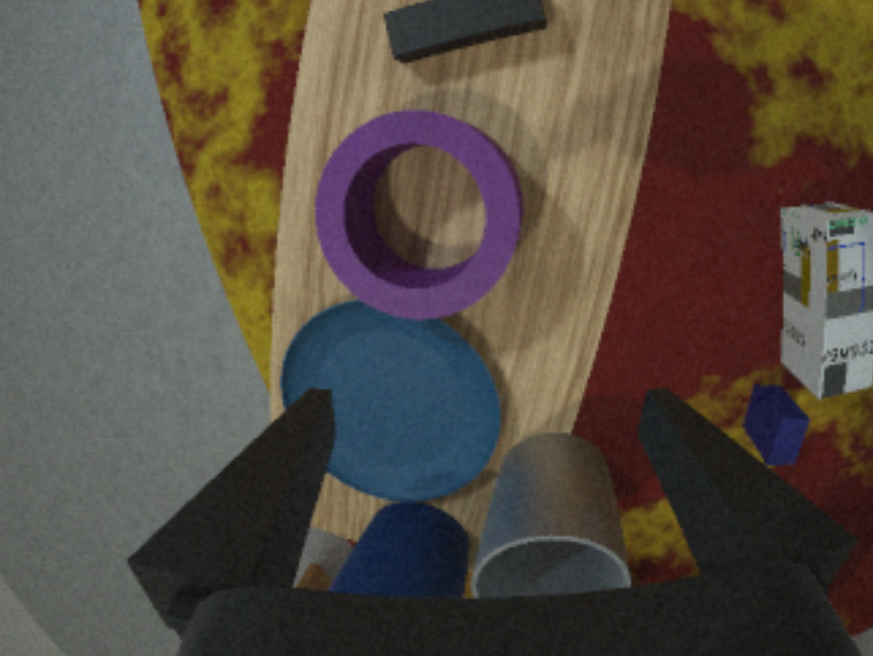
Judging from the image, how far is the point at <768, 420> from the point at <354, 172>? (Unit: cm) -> 28.5
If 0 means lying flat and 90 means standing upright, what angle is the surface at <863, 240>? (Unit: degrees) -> 0
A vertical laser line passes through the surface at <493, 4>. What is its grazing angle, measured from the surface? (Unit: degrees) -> 90
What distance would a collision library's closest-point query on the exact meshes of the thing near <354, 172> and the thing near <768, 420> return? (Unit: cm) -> 18.8
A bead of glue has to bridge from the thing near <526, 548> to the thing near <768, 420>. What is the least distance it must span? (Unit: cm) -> 9.8
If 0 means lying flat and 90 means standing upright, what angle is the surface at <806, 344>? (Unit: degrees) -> 90
